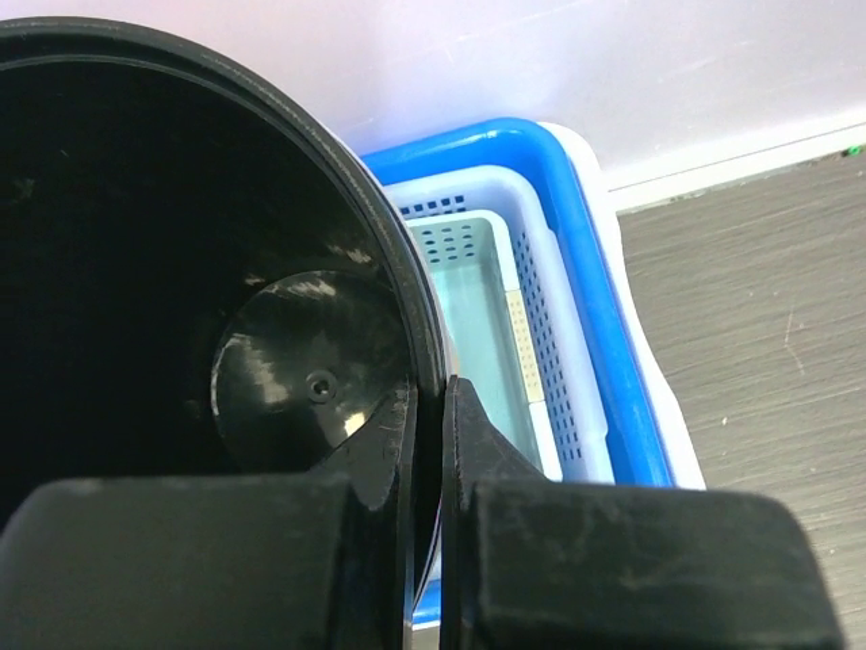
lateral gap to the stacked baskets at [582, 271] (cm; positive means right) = 9.8
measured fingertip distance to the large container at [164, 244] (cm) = 13.3
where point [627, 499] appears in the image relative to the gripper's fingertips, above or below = below
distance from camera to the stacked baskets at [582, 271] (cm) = 34.2
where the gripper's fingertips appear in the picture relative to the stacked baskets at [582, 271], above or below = below
